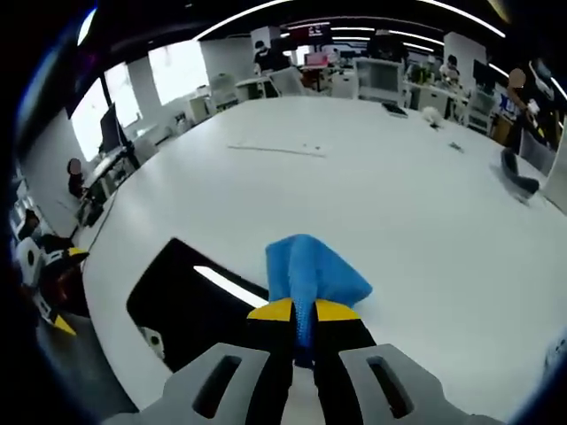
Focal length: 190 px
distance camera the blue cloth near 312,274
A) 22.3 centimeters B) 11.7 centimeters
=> B) 11.7 centimeters
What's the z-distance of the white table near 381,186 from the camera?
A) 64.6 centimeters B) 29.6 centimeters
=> B) 29.6 centimeters
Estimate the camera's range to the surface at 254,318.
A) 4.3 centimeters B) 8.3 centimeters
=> B) 8.3 centimeters
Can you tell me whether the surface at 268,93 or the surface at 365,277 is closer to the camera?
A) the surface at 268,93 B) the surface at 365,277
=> B) the surface at 365,277
